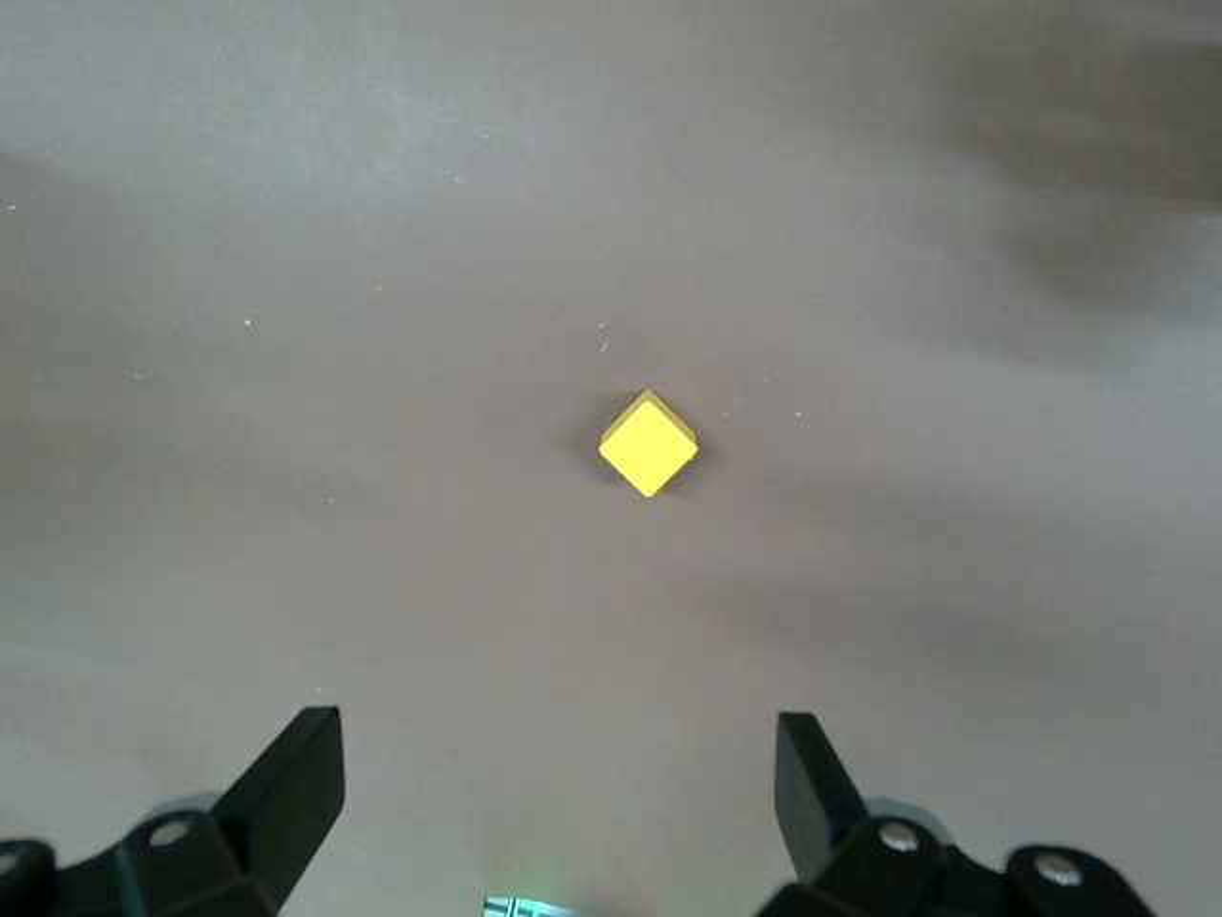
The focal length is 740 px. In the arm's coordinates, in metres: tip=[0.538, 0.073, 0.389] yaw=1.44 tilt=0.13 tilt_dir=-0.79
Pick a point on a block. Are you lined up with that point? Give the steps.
Block: at (650, 444)
Where the gripper would land: (635, 437)
Gap right in the picture: about 0.010 m
Gap up in the picture: about -0.005 m
Picture right, in the arm's axes = (cos(yaw), sin(yaw)) = (cos(1.44), sin(1.44)) = (0.130, 0.991)
Picture up, in the arm's axes = (-sin(yaw), cos(yaw)) = (-0.991, 0.130)
Move = gap right * picture right + gap up * picture up = 0.010 * (0.130, 0.991) + (-0.005) * (-0.991, 0.130) = (0.006, 0.009) m
Target = tip + move = (0.538, 0.073) + (0.006, 0.009) = (0.544, 0.082) m
Length of the move = sqrt(0.006^2 + 0.009^2) = 0.011 m
Lined up (within 0.02 m)? 0.011 < 0.02, so yes
